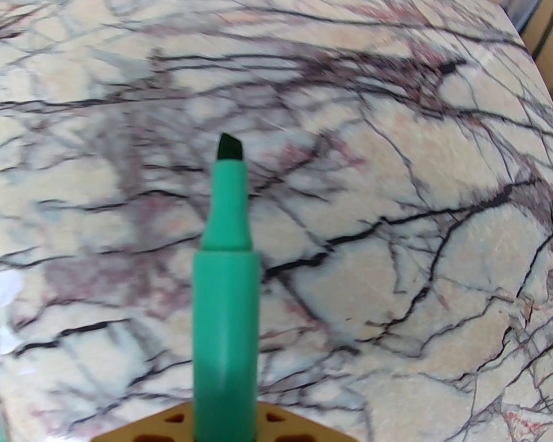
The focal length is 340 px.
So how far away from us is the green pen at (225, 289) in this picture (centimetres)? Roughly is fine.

The camera is 6 cm from the green pen at (225, 289).

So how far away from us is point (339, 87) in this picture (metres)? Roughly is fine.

I'd estimate 0.22 m.

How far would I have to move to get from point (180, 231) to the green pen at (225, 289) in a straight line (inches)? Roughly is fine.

approx 5 in

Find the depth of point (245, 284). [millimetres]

It's 62 mm away.

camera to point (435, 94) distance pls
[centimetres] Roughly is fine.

I'd say 23 cm.

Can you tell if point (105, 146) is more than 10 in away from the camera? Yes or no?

No

